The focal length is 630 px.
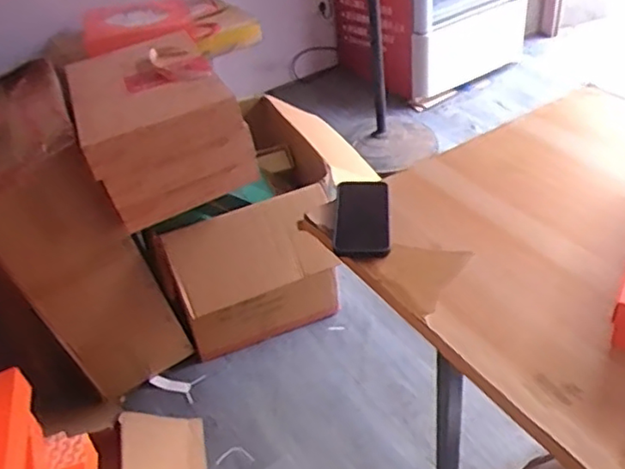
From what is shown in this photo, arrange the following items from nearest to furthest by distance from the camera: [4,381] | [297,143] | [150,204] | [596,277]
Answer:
[596,277] < [4,381] < [150,204] < [297,143]

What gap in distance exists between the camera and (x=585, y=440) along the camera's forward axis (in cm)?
58.5

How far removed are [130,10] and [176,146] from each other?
1272mm

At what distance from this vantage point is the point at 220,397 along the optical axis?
1.695 meters

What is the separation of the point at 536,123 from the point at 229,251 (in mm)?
762

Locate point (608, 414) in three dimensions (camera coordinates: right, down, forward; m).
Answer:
(0.292, 0.178, 0.618)

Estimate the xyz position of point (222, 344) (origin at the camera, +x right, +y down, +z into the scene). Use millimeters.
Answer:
(-244, 298, 1734)

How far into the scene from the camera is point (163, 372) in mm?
1711

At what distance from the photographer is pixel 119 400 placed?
5.428ft

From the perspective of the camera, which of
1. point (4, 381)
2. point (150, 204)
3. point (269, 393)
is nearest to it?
point (4, 381)

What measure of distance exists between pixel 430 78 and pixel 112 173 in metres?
1.847

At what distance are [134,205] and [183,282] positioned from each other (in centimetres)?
25.8

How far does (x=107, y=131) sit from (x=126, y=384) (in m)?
0.713

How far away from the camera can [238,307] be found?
1665 mm

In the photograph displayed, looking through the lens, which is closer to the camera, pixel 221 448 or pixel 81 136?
pixel 81 136

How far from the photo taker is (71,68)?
5.271ft

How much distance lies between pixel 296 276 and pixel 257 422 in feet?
1.300

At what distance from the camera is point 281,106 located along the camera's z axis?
212.8 centimetres

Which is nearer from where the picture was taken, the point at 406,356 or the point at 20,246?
the point at 20,246

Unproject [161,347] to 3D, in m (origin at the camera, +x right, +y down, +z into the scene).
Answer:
(-0.390, 0.293, 1.655)

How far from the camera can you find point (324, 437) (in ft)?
4.965

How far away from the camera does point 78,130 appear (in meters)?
1.278

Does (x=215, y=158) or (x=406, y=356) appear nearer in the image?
(x=215, y=158)
